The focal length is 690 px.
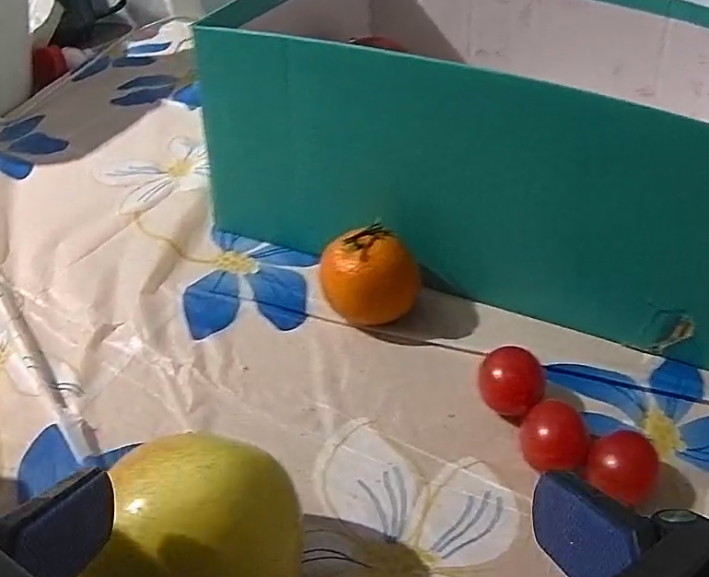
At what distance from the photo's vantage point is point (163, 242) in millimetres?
330

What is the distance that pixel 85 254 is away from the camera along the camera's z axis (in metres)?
0.33

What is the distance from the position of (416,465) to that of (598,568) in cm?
13.8

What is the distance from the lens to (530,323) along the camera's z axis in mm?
294

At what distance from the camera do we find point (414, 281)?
28.1 centimetres

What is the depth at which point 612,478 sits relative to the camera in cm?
21.2

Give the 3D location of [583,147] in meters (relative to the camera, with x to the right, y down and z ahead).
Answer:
(0.084, -0.052, 0.240)

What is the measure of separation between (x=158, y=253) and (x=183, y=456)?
170mm

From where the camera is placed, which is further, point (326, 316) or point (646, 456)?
point (326, 316)

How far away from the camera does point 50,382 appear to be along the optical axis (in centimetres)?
26.0

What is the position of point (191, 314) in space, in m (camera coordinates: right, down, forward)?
(-0.071, 0.011, 0.296)

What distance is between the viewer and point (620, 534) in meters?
0.09

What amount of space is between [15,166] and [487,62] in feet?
1.06

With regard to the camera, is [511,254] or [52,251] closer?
[511,254]

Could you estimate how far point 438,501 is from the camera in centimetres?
22.3

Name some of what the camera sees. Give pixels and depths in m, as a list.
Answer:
- tangerine (372, 280): 0.271 m
- pear (192, 547): 0.157 m

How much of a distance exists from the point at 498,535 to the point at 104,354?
0.17 metres

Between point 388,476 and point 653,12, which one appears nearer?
point 388,476
